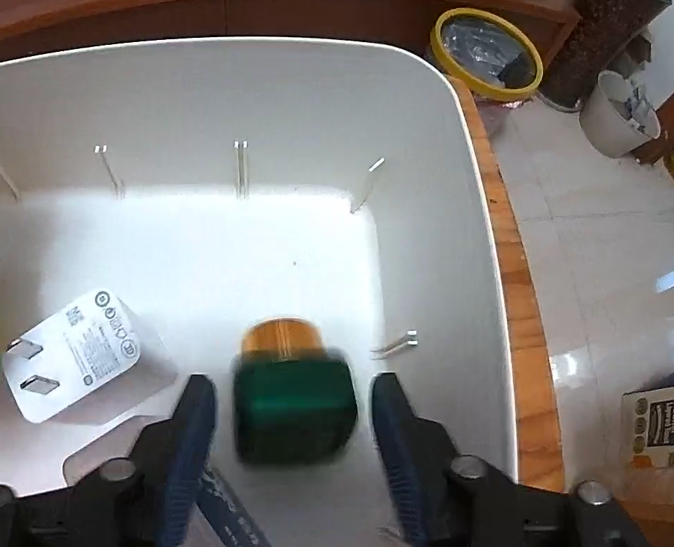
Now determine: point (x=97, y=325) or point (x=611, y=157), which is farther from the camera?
point (x=611, y=157)

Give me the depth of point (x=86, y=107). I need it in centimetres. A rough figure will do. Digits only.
13

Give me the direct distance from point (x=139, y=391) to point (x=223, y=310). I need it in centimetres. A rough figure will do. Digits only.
5

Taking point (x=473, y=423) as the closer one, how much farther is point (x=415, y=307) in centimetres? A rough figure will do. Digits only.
4

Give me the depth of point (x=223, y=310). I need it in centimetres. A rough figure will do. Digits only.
17

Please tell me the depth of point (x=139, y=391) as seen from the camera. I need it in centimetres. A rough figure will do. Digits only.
14

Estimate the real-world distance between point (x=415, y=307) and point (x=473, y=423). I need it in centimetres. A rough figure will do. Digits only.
5

